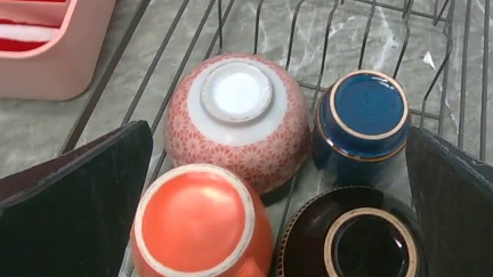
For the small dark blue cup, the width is sixty-one millimetres.
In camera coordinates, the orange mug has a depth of two hundred thirteen millimetres.
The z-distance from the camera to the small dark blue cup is two hundred seventy-seven millimetres.
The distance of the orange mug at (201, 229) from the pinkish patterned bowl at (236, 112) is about ninety-nine millimetres.
